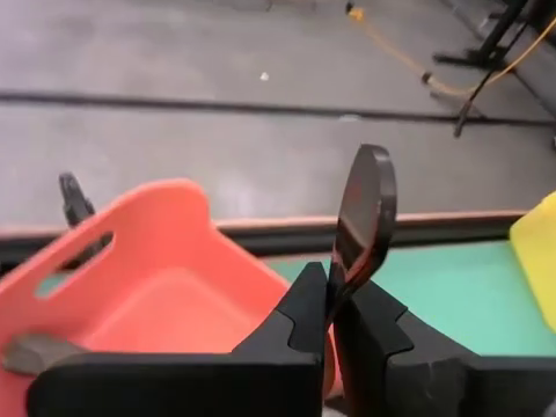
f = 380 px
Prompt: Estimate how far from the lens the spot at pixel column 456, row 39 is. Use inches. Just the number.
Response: 110.2

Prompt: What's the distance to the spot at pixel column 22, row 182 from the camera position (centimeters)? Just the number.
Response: 117.7

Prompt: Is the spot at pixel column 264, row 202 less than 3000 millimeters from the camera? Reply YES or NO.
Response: YES.

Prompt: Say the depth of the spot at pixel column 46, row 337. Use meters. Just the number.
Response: 0.192

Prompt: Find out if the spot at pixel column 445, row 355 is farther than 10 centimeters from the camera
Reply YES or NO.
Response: NO.

